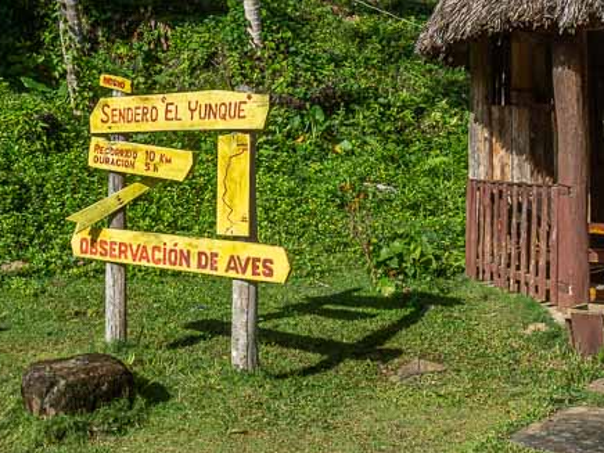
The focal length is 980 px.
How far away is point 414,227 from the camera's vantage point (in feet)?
38.6

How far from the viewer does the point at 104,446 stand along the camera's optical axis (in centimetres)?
613

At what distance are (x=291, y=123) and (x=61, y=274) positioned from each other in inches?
232

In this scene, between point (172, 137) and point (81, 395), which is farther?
point (172, 137)

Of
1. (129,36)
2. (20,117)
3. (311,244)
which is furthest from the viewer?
(129,36)

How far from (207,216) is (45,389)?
6.25 meters

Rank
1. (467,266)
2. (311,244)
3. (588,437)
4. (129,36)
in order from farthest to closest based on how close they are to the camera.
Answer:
(129,36), (311,244), (467,266), (588,437)

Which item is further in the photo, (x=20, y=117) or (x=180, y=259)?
(x=20, y=117)

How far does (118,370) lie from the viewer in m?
6.63

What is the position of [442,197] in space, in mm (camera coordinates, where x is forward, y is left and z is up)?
(13341, -1909, 395)

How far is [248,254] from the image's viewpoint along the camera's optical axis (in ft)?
22.6

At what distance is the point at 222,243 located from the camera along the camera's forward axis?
7.03m

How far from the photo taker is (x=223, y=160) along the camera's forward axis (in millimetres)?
7102

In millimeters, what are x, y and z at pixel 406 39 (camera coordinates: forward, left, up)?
(19122, -2033, 3635)

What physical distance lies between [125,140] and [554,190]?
367 centimetres

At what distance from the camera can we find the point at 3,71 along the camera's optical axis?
16.7 meters

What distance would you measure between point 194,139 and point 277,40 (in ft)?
11.0

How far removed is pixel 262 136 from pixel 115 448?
32.0ft

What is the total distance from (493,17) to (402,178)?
5998mm

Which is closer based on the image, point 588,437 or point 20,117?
point 588,437

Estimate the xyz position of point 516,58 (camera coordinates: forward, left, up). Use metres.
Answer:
(9.85, -2.14, 1.68)

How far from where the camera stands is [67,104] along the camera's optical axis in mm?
15043

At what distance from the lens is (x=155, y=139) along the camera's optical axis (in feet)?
47.1
